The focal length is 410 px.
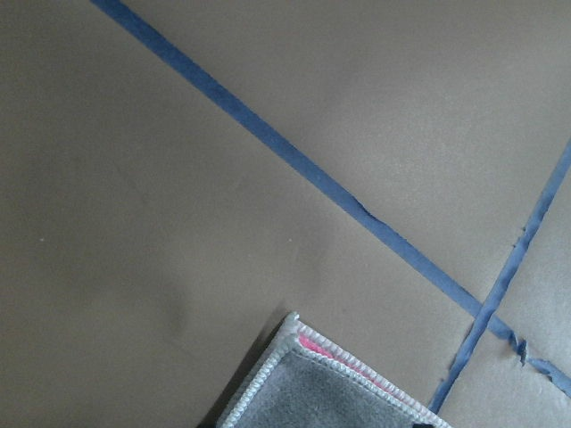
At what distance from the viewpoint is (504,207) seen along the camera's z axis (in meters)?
0.268

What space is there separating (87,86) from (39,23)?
0.118 ft

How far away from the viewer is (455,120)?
0.261m

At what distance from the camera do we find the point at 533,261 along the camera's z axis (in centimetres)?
27.2

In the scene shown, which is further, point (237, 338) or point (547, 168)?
point (547, 168)

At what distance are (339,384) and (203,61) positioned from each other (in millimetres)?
187

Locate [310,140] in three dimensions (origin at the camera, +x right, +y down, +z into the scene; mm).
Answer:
(13, -43, 232)

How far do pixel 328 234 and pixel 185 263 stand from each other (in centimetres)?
7.9

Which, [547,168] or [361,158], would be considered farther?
[547,168]

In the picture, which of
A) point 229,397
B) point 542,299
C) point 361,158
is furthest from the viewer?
point 542,299

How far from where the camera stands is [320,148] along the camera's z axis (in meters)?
0.234

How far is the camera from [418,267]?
24.7cm

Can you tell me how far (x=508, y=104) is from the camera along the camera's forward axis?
0.900 ft

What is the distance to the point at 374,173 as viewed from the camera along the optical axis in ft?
0.796

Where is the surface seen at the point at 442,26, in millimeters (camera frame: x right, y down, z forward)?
(99, -121, 263)

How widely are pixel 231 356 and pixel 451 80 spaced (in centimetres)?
21.2

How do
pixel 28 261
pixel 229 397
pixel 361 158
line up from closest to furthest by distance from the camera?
pixel 28 261, pixel 229 397, pixel 361 158

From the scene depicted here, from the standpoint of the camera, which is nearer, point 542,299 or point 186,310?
point 186,310

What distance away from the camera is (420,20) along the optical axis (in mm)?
258

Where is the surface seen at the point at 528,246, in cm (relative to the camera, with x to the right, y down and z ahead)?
(15.9, 2.0, 27.2)

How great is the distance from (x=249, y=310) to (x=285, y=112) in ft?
0.357

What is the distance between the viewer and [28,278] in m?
0.189

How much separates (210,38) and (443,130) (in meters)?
0.149
